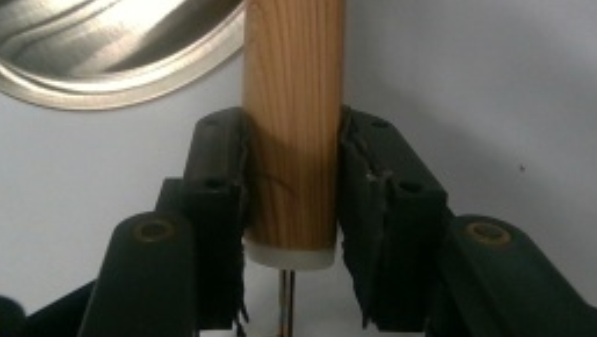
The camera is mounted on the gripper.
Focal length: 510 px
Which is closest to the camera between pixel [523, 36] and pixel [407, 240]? Pixel [407, 240].
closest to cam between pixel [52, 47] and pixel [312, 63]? Pixel [312, 63].
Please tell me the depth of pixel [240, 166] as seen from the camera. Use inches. 3.4 inches.
